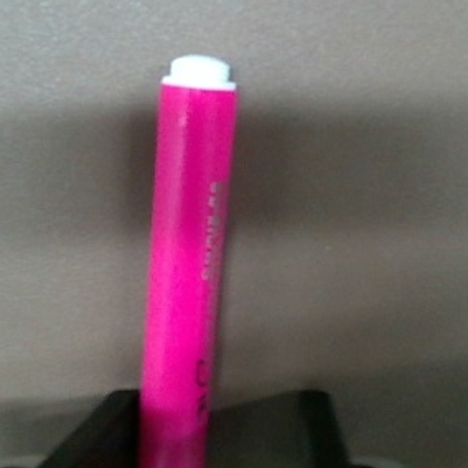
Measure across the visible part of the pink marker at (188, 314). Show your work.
Actual size ≈ 1.6 cm
Endpoints: (146, 312), (218, 317)
Size in the image = √((218 − 146)² + (317 − 312)²) = 72 px
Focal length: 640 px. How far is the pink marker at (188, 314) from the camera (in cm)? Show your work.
Depth = focal length × actual size / size in the image = 640 × 1.6 / 72 = 14.2 cm
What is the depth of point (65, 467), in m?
0.120
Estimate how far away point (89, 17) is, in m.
0.124
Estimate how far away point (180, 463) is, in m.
0.143
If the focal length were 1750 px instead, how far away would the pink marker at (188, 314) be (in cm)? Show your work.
Depth = focal length × actual size / size in the image = 1750 × 1.6 / 72 = 38.9 cm
